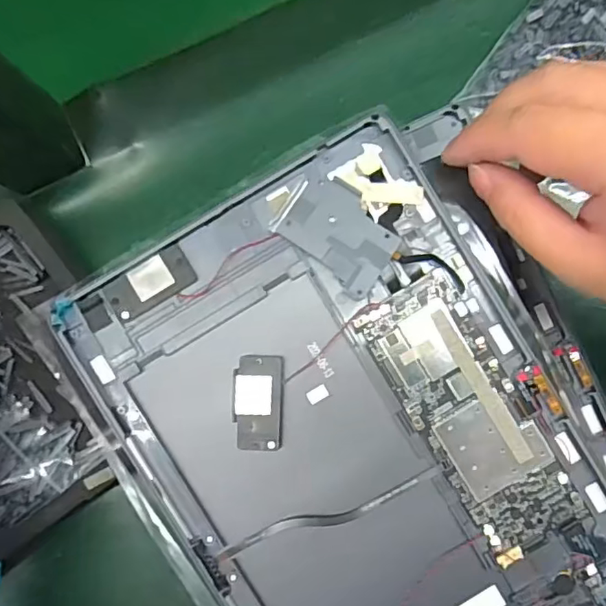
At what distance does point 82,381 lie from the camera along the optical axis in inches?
9.56

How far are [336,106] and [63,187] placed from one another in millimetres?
163

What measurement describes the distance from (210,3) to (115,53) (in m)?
0.07

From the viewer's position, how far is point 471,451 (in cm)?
22.3

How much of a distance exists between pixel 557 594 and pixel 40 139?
32.5 cm

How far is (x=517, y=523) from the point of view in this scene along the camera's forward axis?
0.22 metres

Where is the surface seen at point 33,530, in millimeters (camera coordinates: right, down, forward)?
(-145, 125, 312)

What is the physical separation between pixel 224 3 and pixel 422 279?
259 millimetres

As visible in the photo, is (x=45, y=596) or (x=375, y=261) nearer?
(x=375, y=261)

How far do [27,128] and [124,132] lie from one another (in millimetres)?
60

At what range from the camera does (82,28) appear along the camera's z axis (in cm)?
34.8

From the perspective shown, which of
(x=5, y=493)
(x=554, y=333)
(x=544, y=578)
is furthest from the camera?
(x=5, y=493)

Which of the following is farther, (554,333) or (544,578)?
(554,333)

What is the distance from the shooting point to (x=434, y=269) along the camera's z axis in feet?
0.76

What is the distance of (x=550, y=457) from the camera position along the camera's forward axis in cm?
22.0

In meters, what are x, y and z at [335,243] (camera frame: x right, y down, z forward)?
(0.015, -0.024, 0.234)

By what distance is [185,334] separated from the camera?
9.61 inches

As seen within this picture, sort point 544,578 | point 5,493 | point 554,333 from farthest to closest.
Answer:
point 5,493, point 554,333, point 544,578

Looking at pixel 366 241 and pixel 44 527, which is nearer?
pixel 366 241

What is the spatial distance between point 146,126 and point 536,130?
235 mm

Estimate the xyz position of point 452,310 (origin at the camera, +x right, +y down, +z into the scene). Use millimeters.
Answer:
(64, 4, 229)

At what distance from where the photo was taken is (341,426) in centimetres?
23.5

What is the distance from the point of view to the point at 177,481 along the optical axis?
24.0cm
